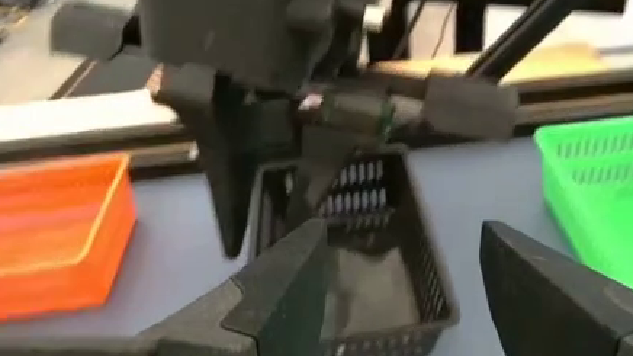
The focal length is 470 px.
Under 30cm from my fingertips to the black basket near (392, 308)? yep
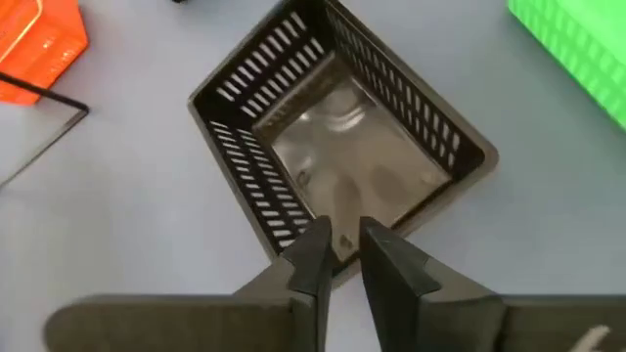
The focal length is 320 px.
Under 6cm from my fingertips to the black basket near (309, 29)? nope
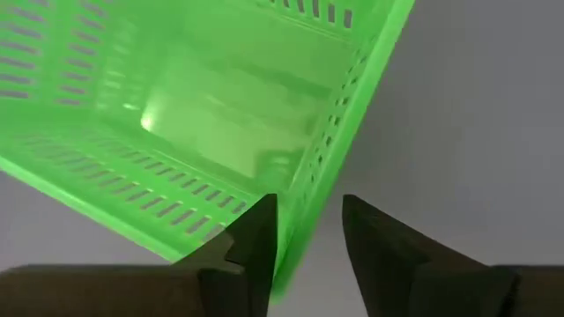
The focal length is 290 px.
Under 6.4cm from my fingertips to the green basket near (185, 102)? nope
